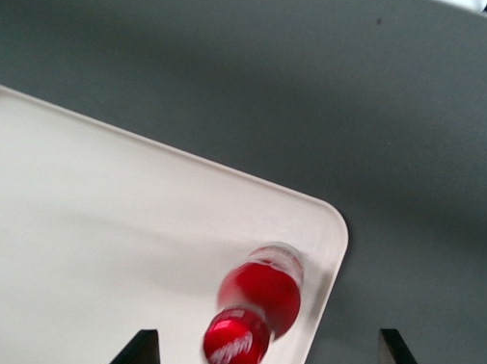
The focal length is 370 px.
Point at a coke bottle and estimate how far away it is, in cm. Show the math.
Position in the image: (258, 298)
Edges: (217, 297), (294, 321)
Size in the image = √((294 − 217)² + (321 − 297)²) = 81 px
Physical size ≈ 5.2 cm
Distance from the camera = focal length × physical size ÷ size in the image = 370 × 5.2 ÷ 81 = 23.8 cm
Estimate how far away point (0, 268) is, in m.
0.349
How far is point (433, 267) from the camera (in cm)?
33.4
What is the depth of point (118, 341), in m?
0.344
